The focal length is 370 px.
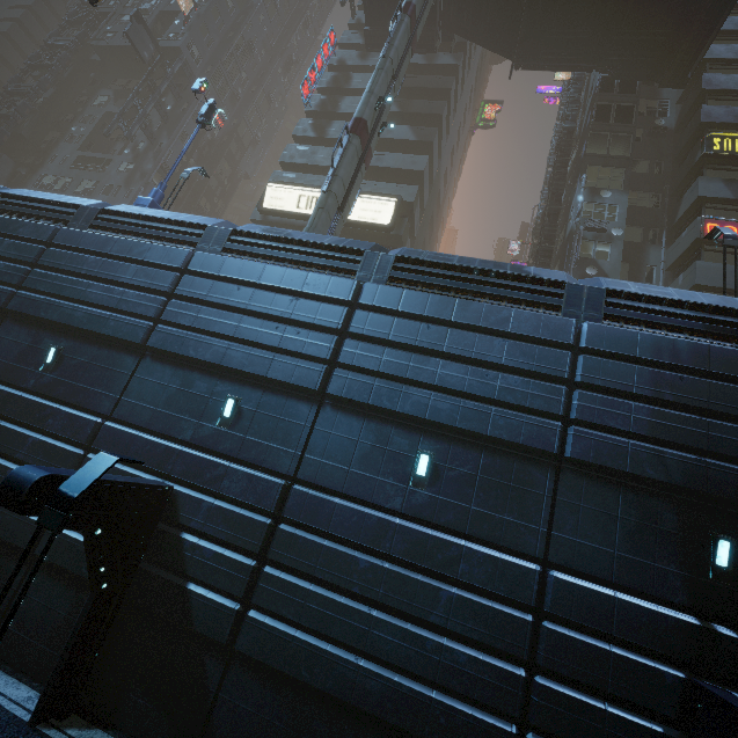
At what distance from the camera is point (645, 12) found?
22.9 metres

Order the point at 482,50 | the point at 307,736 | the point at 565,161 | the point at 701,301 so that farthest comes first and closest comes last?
the point at 482,50, the point at 565,161, the point at 701,301, the point at 307,736

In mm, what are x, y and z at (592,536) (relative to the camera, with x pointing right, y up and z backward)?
(4810, -3609, -7960)

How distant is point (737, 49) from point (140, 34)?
49.8 metres

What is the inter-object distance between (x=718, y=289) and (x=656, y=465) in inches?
684

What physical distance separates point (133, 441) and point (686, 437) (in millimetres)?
13626

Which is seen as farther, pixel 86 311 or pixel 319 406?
pixel 86 311

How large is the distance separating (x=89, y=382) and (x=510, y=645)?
13063 mm

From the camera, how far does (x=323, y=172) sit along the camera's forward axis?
29.9 metres

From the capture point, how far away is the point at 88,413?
11.2 m

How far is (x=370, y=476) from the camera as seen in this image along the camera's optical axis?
9106mm

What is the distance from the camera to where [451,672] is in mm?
7319

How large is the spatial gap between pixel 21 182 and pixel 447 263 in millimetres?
50271

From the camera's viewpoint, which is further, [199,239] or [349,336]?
[199,239]

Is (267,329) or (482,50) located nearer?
(267,329)

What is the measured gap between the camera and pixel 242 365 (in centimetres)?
1053

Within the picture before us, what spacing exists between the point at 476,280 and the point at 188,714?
12599 millimetres

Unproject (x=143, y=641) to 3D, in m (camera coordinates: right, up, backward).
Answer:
(-5.21, -6.28, -8.56)

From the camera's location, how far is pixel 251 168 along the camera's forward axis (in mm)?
52967

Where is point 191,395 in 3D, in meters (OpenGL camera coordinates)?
(-5.10, -0.76, -10.67)

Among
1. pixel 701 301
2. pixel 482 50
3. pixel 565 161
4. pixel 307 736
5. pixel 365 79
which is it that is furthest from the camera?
pixel 482 50

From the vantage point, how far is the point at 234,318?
1116 centimetres

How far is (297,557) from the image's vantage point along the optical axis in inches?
335
